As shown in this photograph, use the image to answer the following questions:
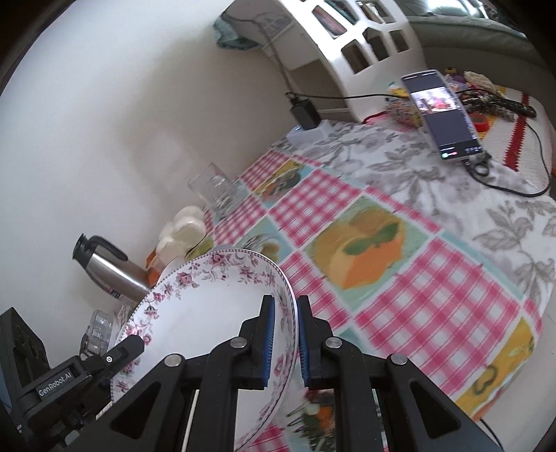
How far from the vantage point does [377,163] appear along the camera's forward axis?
291mm

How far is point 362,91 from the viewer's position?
0.35 meters

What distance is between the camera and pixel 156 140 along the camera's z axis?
0.50 metres

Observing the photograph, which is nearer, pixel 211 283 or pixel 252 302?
pixel 252 302

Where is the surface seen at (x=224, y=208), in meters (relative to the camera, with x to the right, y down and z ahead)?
(-0.133, -0.085, 0.477)

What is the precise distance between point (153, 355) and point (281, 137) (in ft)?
2.03

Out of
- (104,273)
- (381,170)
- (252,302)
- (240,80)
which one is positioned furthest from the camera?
(240,80)

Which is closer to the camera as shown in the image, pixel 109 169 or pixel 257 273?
pixel 257 273

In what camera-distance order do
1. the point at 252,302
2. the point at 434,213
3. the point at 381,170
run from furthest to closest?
the point at 381,170, the point at 434,213, the point at 252,302

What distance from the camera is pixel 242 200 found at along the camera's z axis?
0.48 m

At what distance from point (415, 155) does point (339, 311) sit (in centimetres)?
24.8

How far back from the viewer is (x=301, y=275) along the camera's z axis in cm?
25.8

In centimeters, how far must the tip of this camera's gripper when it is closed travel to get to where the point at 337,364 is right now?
6.6

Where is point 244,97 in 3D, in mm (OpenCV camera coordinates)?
(-114, -447, 528)

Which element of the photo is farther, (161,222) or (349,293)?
(161,222)

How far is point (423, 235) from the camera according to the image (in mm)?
189

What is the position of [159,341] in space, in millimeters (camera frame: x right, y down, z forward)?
(-119, 94, 168)

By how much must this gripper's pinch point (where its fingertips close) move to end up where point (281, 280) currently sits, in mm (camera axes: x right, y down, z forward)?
(-1, -14, 7)

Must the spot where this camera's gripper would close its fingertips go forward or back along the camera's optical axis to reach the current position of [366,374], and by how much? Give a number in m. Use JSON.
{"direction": "back", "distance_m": 0.073}

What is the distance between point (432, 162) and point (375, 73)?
312 millimetres

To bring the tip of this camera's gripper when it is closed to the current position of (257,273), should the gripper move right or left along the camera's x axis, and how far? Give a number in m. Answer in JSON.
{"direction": "left", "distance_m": 0.020}

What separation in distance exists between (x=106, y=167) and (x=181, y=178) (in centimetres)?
26.6

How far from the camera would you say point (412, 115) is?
0.28 metres

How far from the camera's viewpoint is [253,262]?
17.0 cm

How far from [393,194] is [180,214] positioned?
465mm

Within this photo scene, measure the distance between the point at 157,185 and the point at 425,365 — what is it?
72.4 centimetres

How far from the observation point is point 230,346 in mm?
74
